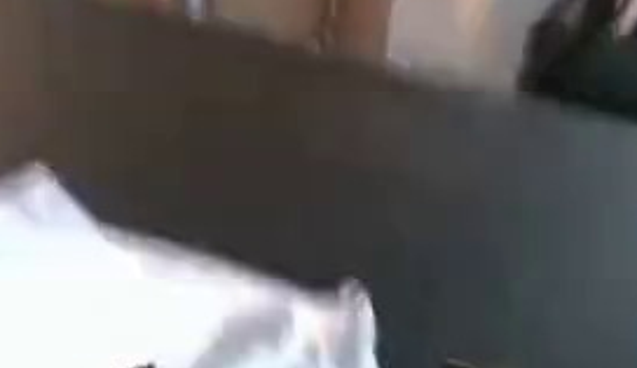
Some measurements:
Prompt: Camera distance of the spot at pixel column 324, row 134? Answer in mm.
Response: 468

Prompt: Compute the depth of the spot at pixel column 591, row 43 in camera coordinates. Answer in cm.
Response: 145.3

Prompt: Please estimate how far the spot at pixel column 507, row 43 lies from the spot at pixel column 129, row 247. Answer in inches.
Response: 122.2

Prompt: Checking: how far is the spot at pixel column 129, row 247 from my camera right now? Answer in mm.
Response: 341

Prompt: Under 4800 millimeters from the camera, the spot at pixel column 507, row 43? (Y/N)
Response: Y

